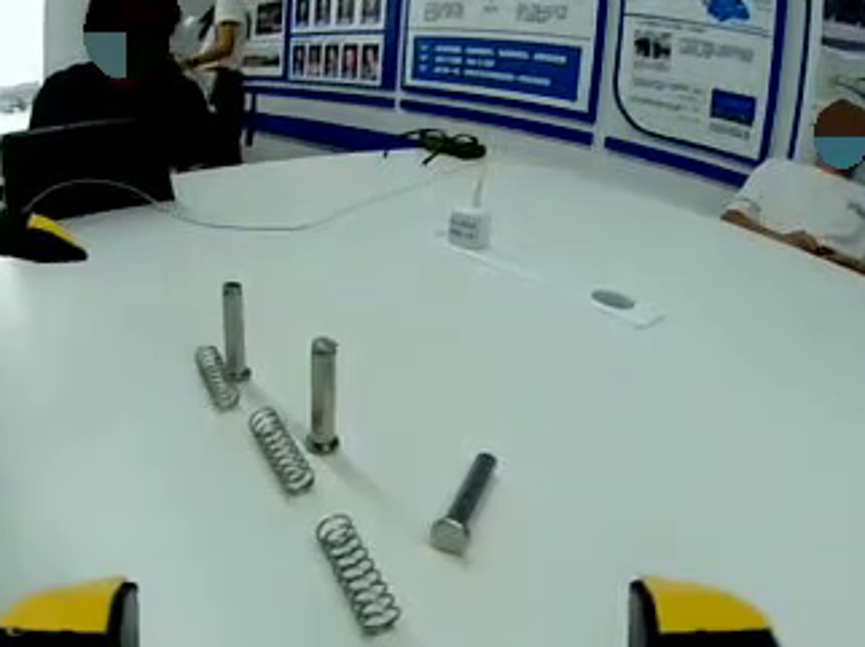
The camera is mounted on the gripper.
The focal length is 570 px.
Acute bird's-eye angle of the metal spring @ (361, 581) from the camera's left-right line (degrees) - 60°
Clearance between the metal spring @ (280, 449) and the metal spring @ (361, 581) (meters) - 0.028 m
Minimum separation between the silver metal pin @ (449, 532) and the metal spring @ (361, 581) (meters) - 0.028 m
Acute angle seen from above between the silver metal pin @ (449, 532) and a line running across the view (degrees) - 73°
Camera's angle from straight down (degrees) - 64°
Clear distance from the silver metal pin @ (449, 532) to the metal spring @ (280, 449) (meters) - 0.061 m
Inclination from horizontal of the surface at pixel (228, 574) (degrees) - 0°
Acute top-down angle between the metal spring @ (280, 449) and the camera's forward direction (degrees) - 38°
